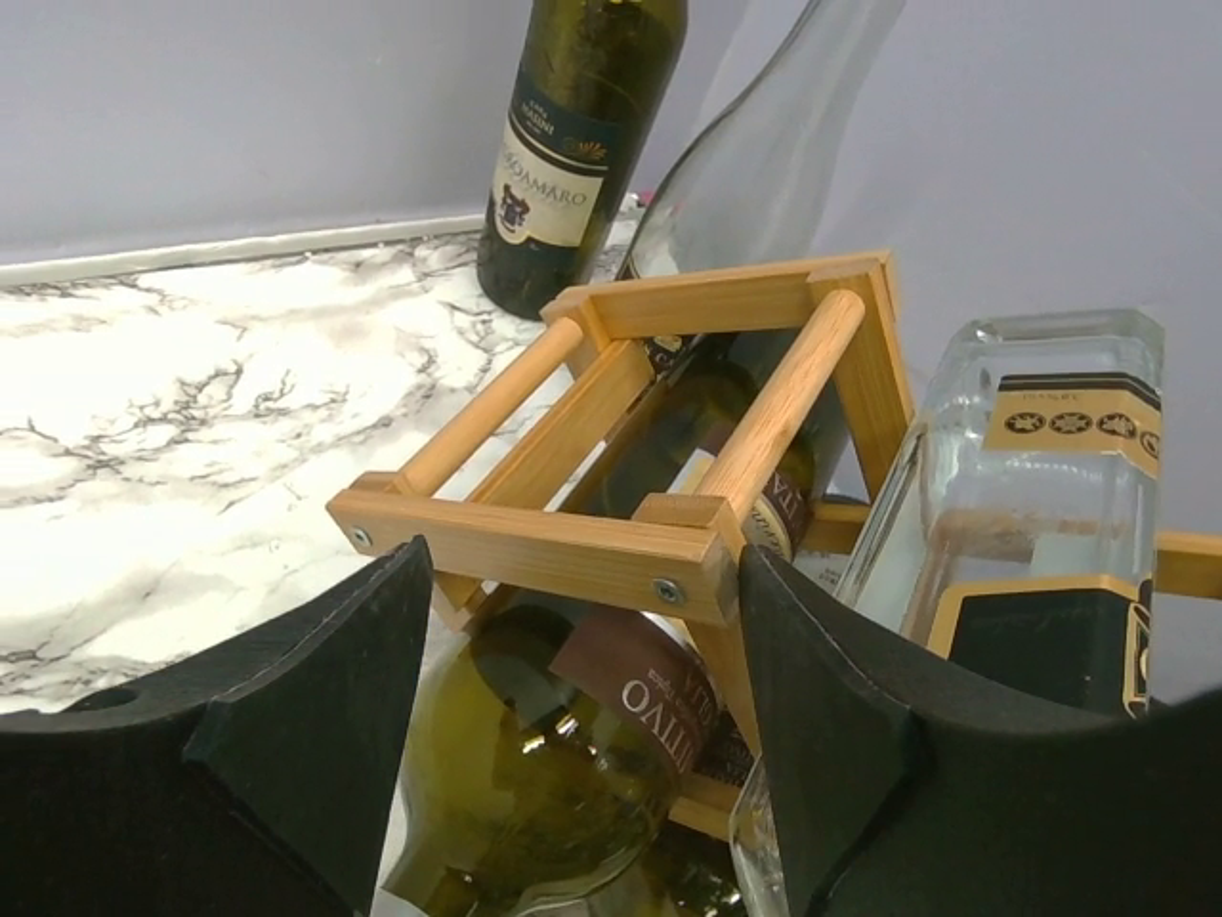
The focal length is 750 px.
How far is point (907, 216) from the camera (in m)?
0.45
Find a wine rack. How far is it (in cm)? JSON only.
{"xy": [669, 562], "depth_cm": 14.5}
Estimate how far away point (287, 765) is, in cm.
8.3
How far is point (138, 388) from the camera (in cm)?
37.5
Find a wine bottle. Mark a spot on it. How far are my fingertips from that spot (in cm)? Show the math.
Where the fingertips would meet: at (583, 562), depth: about 14.9 cm
Wine bottle: at (600, 58), depth: about 34.8 cm
Ahead = object depth - fingertip depth = 34.8 - 14.9 = 19.9 cm
Right of the fingertips: about -0.1 cm
Down from the fingertips: about -21.0 cm
Distance = sqrt(ahead^2 + right^2 + down^2) = sqrt(19.9^2 + (-0.1)^2 + (-21.0)^2) = 28.9 cm
